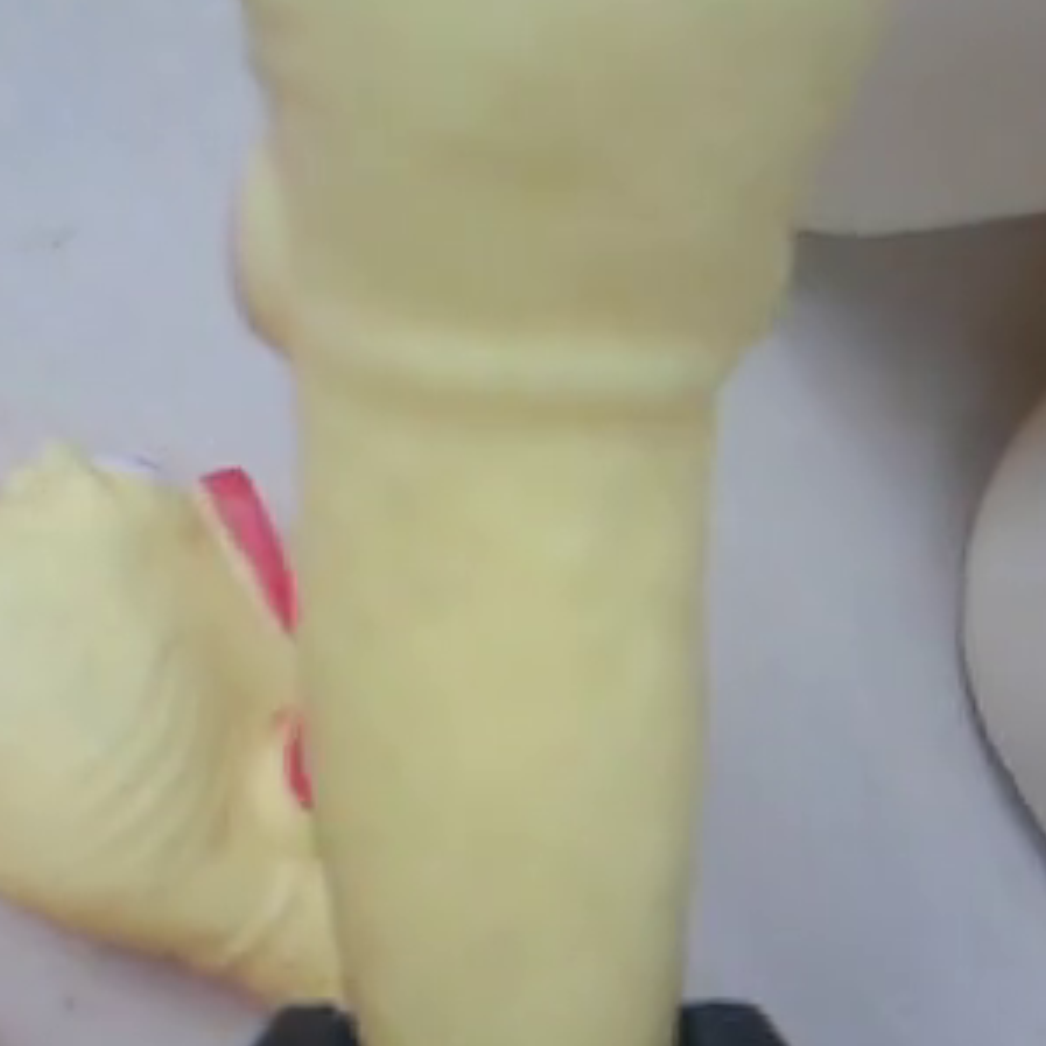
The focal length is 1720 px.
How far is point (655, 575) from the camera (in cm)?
8.5
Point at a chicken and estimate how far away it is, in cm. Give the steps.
Location: (50, 659)
Edge pixels: (25, 902), (129, 470)
Size in the image = sqrt((129 - 25)^2 + (902 - 470)^2) = 444 px
True size ≈ 5.0 cm
Distance = focal length * true size / size in the image = 1720 * 5.0 / 444 = 19.4 cm
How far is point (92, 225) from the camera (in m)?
0.216
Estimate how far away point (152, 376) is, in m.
0.221
